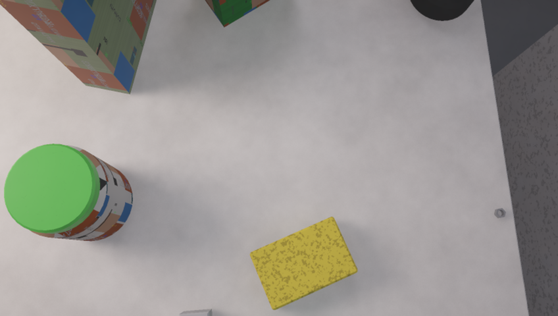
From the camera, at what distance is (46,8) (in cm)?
33.9

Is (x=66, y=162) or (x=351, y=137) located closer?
(x=66, y=162)

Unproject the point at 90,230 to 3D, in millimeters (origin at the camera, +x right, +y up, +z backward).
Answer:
(-170, -66, -413)

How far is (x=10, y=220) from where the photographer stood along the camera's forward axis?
479 millimetres

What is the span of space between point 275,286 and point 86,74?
0.29 metres

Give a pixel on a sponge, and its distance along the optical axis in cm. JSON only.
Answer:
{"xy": [303, 263], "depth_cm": 45.1}

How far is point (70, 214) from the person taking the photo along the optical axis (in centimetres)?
37.7

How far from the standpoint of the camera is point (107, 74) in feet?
1.50

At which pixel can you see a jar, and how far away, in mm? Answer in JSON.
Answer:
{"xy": [67, 193], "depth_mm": 381}

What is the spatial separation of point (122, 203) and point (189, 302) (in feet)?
0.40

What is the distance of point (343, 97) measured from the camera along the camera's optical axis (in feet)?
1.70

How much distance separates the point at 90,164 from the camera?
389 mm

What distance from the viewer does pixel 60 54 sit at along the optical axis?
429 millimetres

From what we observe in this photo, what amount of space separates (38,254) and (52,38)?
224 millimetres

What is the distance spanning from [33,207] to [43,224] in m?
0.02

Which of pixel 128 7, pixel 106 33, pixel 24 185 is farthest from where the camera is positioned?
pixel 128 7

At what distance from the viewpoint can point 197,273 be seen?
18.61 inches

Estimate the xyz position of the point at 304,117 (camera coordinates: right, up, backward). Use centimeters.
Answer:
(2.9, 4.5, -51.2)

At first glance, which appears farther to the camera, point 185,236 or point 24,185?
point 185,236
